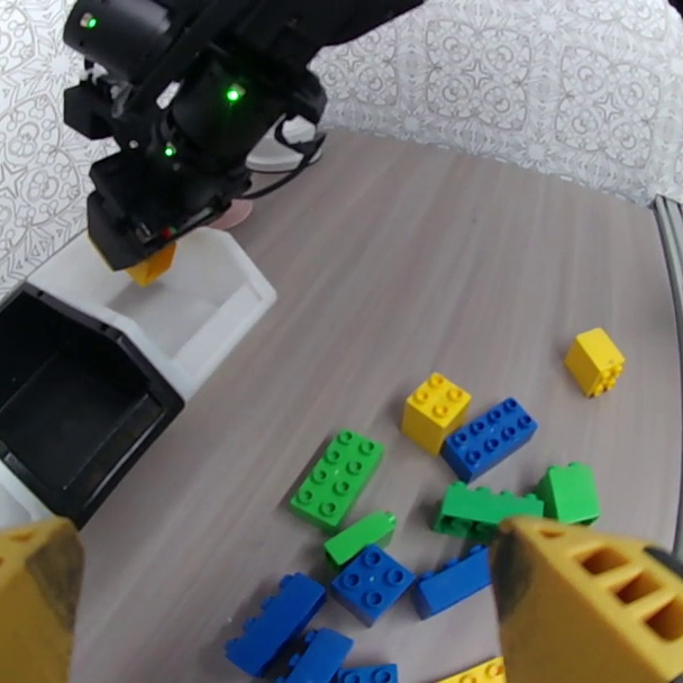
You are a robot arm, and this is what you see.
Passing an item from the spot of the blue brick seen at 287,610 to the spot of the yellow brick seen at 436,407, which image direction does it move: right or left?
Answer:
Right.
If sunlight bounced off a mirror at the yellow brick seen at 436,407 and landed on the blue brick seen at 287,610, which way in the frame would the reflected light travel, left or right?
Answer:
Left.
